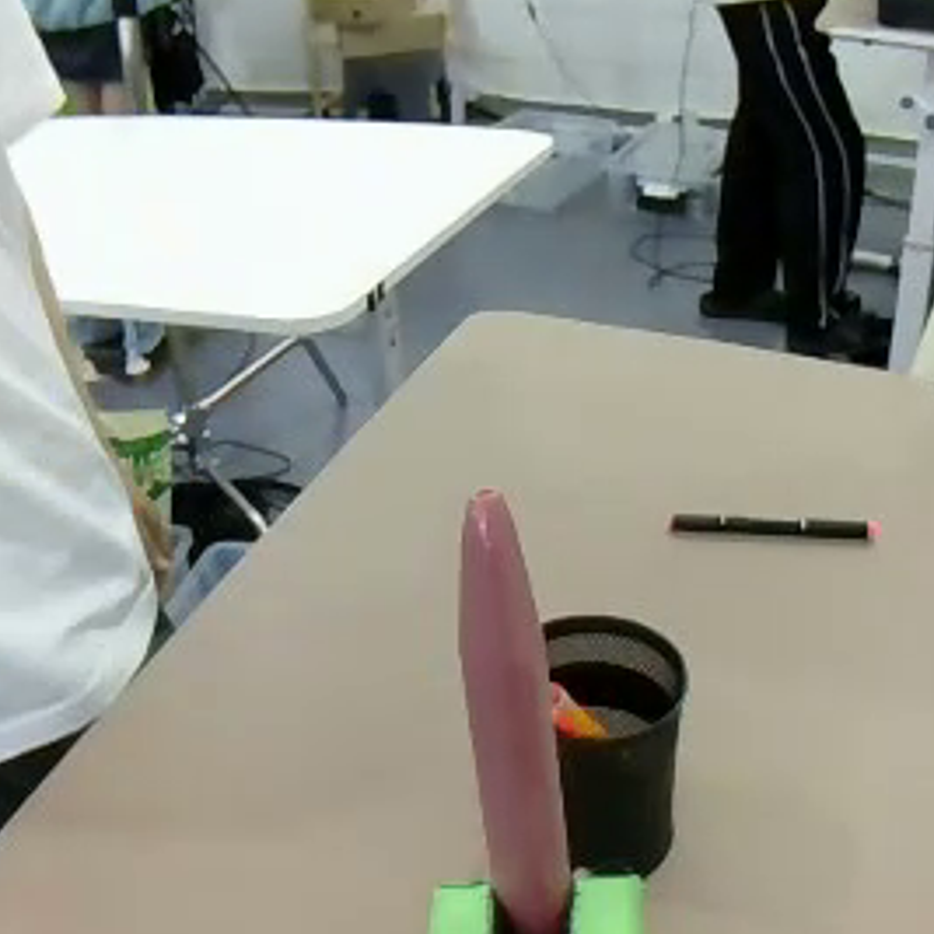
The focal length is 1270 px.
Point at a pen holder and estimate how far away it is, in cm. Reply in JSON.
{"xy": [620, 669], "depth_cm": 58.7}
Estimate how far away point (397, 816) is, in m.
0.623
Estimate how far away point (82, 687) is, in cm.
78.5
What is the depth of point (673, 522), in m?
0.819
